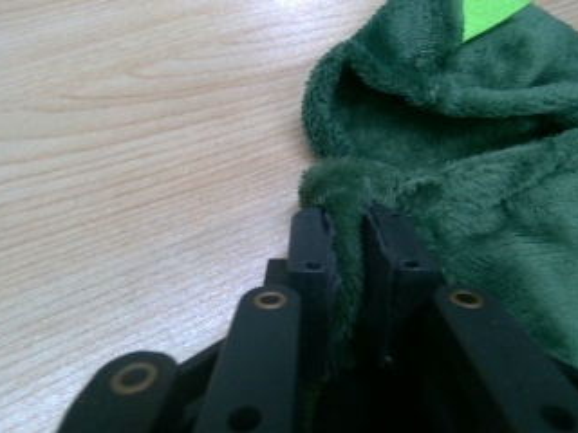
Estimate the distance between the camera and pixel (x=363, y=248). Measure in millimetres. Return JSON.
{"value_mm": 86}

What distance is pixel (x=488, y=231) from the camera at? Measure in millimetres. Return JSON.
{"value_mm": 91}

Camera distance of pixel (x=174, y=116)? Measure in millimetres. Return JSON.
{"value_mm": 124}

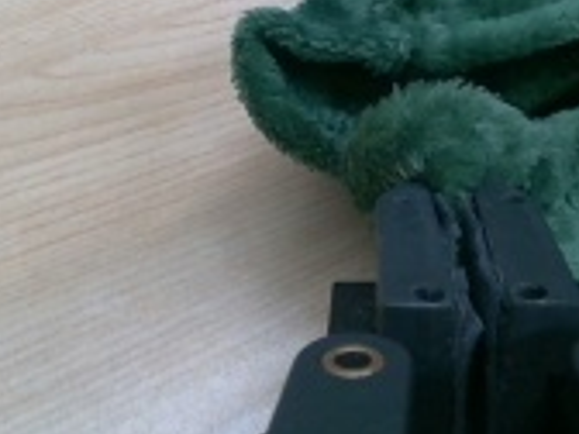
Estimate the distance between the camera and pixel (x=391, y=246). Measure in millimetres. Return JSON.
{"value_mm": 89}

What distance is pixel (x=70, y=235) from the camera at? Measure in millimetres. Return JSON.
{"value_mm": 173}

Camera distance of pixel (x=363, y=80)? Measure in millimetres. Return JSON.
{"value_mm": 143}

